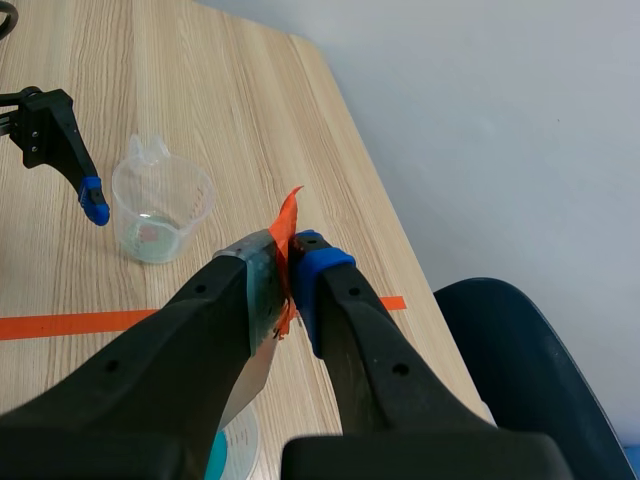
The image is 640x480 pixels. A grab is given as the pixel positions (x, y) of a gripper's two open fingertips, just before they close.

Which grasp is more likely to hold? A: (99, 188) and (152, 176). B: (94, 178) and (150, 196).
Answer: B

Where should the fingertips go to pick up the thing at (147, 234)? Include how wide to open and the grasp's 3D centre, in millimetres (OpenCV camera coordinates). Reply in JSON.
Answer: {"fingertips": [[100, 244], [152, 215]], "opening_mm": 57, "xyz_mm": [-184, -8, 362]}

